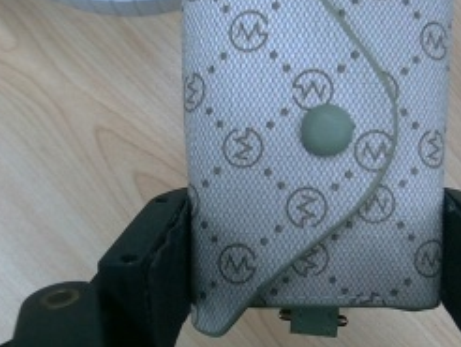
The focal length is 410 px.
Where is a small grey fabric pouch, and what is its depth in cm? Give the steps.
Location: (315, 141)
Endpoints: (188, 150), (443, 150)
Apparent span = 443 − 188 = 255 px
Physical span ≈ 5.3 cm
Depth = focal length × physical span ÷ apparent span = 410 × 5.3 ÷ 255 = 8.5 cm
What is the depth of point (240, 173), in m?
0.083
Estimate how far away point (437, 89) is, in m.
0.083
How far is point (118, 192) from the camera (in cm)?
19.6
